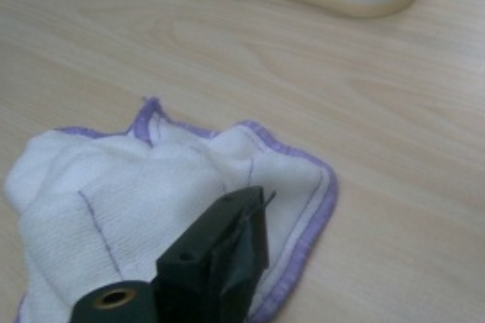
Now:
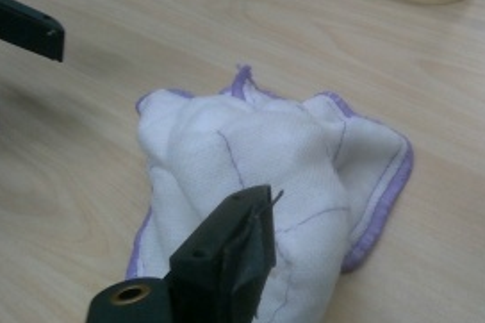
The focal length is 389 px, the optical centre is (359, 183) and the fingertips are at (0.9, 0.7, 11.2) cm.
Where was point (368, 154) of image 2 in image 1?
[283, 191]
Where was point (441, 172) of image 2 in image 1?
[367, 204]
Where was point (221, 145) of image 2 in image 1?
[82, 208]
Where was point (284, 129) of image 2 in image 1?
[165, 180]
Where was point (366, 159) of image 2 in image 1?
[283, 196]
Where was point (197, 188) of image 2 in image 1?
[50, 261]
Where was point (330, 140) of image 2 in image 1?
[234, 181]
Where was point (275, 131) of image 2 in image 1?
[154, 183]
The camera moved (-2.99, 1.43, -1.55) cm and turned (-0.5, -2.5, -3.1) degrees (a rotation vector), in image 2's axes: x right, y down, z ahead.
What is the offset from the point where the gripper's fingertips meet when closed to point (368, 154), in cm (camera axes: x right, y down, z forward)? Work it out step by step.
Same point in image 1: (283, 191)
Lens distortion: small
Without the rotation = (283, 191) rotated by (0.5, 2.5, 3.1) degrees = (300, 184)
Shift in x = 300 − 368 = -68 px
Pixels from centre = 300 − 359 = -59 px
Depth = (focal length × move right − pixels from centre × move ahead) ÷ shift = (389 × (-2.99) − (-59) × (-1.55)) ÷ (-68) = (-1163.11 − 91.45) ÷ (-68) = -1254.56 ÷ (-68) = 18.4 cm
Right of the camera = (x − centre x) × depth ÷ focal length = (368 − 359) × 18.4 ÷ 389 = 0.4 cm
Down from the camera = (y − centre y) × depth ÷ focal length = (154 − 183) × 18.4 ÷ 389 = -1.4 cm
From the fingertips = (right, down, depth) − fingertips = (0.4, -1.4, 18.4) − (0.9, 0.7, 11.2) = (-0.5, -2.1, 7.2) cm
Is that point where the fingertips would close? no
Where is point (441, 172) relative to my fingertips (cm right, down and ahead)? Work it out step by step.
Same point in image 1: (367, 204)
Lens distortion: small
Without the rotation = (367, 204) rotated by (0.5, 2.5, 3.1) degrees = (383, 201)
Shift in x = 383 − 441 = -58 px
Pixels from centre = 383 − 359 = 24 px
Depth = (focal length × move right − pixels from centre × move ahead) ÷ shift = (389 × (-2.99) − 24 × (-1.55)) ÷ (-58) = (-1163.11 − (-37.2)) ÷ (-58) = -1125.91 ÷ (-58) = 19.4 cm
Right of the camera = (x − centre x) × depth ÷ focal length = (441 − 359) × 19.4 ÷ 389 = 4.1 cm
Down from the camera = (y − centre y) × depth ÷ focal length = (172 − 183) × 19.4 ÷ 389 = -0.5 cm
From the fingertips = (right, down, depth) − fingertips = (4.1, -0.5, 19.4) − (0.9, 0.7, 11.2) = (3.2, -1.2, 8.2) cm
Is that point where the fingertips would close? no
